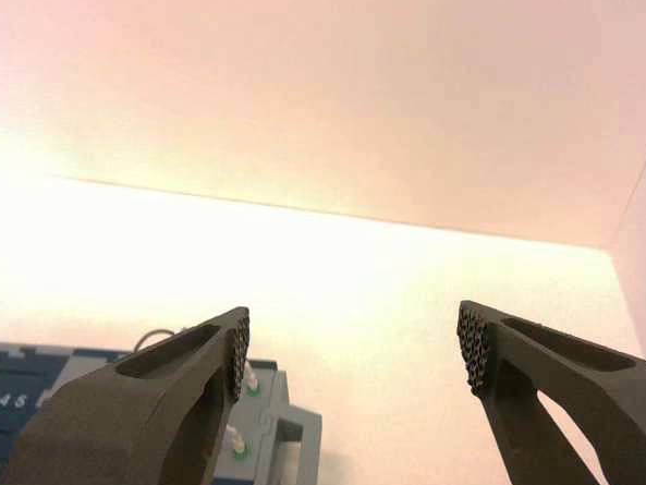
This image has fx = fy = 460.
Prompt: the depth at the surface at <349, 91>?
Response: About 624mm from the camera.

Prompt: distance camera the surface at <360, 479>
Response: It's 434mm away.

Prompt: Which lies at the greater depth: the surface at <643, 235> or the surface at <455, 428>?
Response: I think the surface at <643, 235>.

